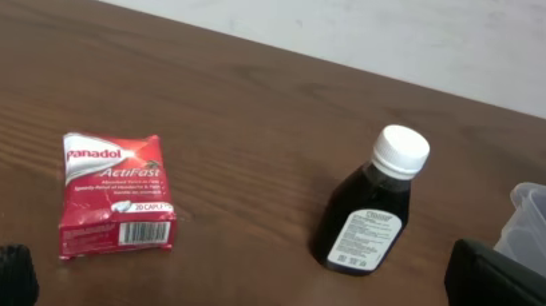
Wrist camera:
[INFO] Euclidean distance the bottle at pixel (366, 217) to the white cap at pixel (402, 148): 5 cm
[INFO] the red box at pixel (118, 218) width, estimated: 6 cm
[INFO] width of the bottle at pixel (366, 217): 5 cm
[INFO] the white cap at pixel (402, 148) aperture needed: 3 cm
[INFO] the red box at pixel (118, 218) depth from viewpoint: 27 cm
